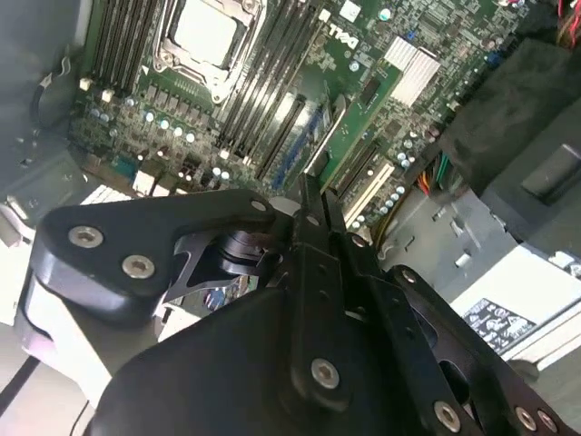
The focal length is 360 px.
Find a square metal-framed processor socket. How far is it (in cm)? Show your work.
Location: (204, 41)
Opposite edges: (160, 18), (248, 55)
Size in the image = sqrt((248 - 160)^2 + (55 - 18)^2) = 95 px
True size: about 7.6 cm
Distance from the camera = focal length * true size / size in the image = 360 * 7.6 / 95 = 28.8 cm
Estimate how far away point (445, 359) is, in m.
0.102
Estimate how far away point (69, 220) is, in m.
0.075
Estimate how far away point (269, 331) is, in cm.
7.7
